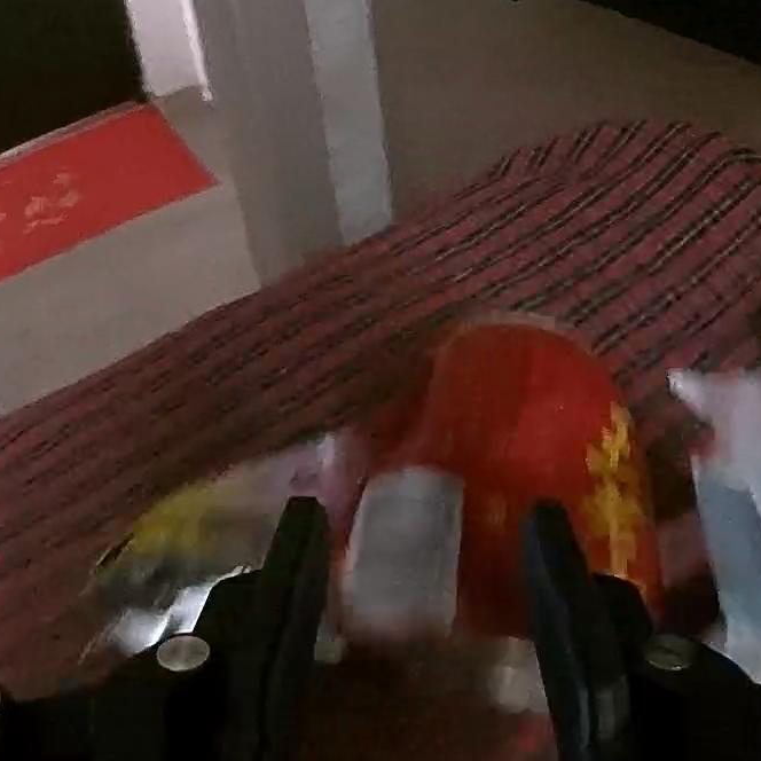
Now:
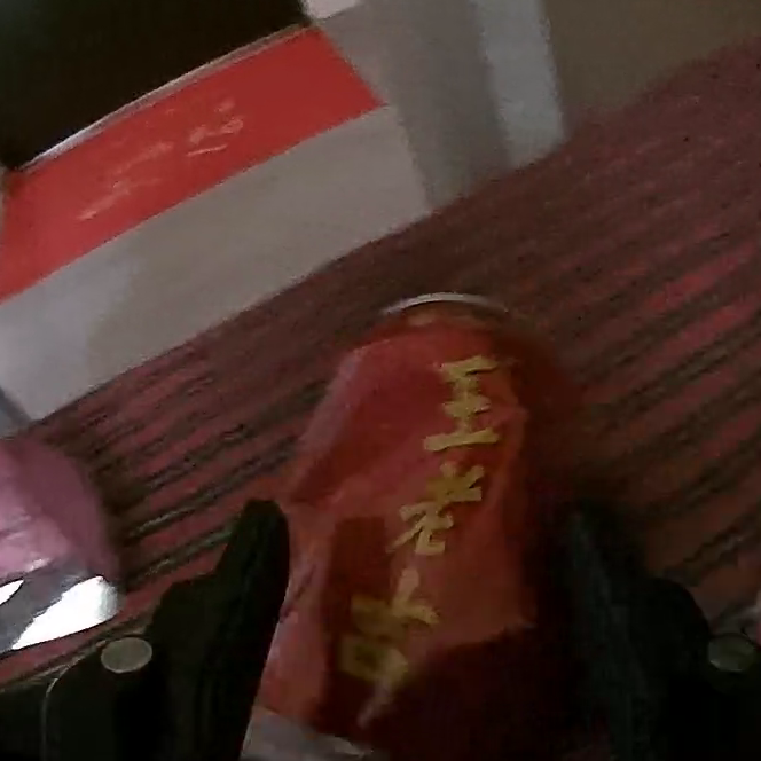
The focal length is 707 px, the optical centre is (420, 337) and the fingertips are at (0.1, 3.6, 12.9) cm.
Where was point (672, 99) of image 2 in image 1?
[499, 178]
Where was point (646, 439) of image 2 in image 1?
[484, 458]
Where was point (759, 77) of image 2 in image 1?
[578, 160]
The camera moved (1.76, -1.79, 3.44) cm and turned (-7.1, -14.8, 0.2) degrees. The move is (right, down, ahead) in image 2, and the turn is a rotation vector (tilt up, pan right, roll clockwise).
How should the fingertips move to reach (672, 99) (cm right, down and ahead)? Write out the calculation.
Same point in image 1: (499, 178)
Lens distortion: too large to triangulate
Depth by eye ≈ 27.4 cm
Right of the camera ≈ 10.7 cm
Down from the camera ≈ -10.1 cm
Offset = (right, down, depth) - fingertips = (10.7, -10.1, 27.4) - (0.1, 3.6, 12.9) = (10.6, -13.7, 14.5) cm
Between the fingers? no
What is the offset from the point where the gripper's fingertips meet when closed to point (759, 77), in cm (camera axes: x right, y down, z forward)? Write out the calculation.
Same point in image 1: (578, 160)
Lens distortion: too large to triangulate
Depth by eye ≈ 25.5 cm
Right of the camera ≈ 14.1 cm
Down from the camera ≈ -10.8 cm
Offset = (right, down, depth) - fingertips = (14.1, -10.8, 25.5) - (0.1, 3.6, 12.9) = (14.0, -14.4, 12.6) cm
Between the fingers? no
